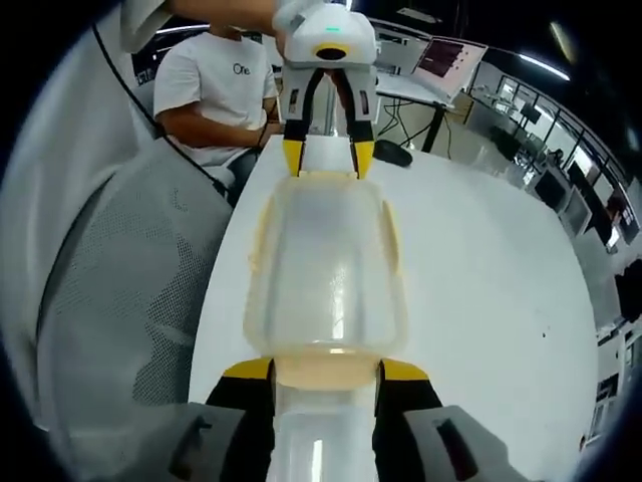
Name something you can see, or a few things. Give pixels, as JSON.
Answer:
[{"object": "white T-shirt", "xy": [216, 85]}, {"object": "screen", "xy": [446, 60]}, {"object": "clear plastic container", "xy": [326, 261]}, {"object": "grey mesh chair", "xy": [130, 301]}]

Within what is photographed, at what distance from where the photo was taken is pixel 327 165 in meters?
0.39

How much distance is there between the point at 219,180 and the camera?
0.48 meters

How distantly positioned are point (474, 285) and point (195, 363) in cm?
40.2

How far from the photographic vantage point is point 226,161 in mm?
564

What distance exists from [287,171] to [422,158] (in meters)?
0.34

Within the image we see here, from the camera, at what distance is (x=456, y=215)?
1.140 feet

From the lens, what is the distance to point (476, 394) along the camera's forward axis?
0.18 m

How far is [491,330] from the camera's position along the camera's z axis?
22.8cm

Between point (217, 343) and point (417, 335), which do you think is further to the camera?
point (417, 335)

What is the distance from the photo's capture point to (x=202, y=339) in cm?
20.5

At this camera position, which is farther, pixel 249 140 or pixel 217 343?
pixel 249 140

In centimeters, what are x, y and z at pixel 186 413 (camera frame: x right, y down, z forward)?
(-4.6, 5.3, 4.5)

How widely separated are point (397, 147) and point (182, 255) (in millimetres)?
465

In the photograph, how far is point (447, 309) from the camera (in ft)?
0.81

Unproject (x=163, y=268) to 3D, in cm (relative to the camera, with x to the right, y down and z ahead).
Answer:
(-19.8, 1.6, 20.9)

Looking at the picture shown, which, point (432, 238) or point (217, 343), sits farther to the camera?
point (432, 238)

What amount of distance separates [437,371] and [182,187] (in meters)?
0.41
